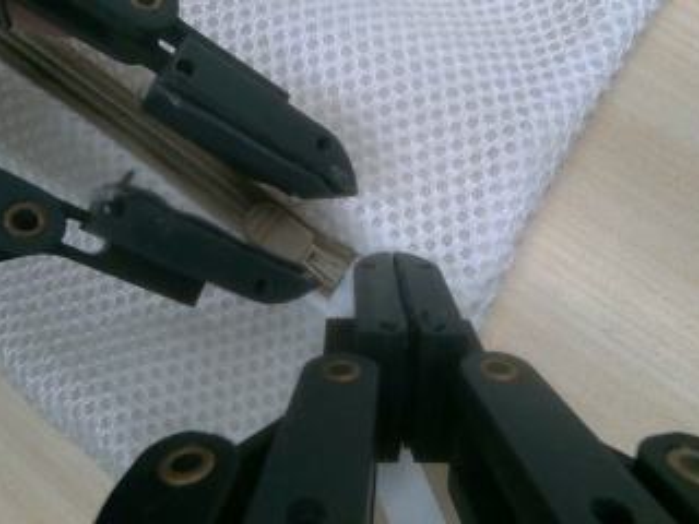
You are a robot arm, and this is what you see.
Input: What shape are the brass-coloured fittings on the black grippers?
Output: Round, like rings
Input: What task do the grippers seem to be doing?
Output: Working a zipper on a mesh bag
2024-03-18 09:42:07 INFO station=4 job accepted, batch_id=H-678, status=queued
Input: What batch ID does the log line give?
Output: The batch ID in the log line is H-678.
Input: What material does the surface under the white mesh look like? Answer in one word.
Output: Wood
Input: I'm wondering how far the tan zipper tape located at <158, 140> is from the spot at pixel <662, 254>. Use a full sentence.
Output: Going straight from the spot at pixel <662, 254> to the tan zipper tape located at <158, 140> covers 12.7 cm.
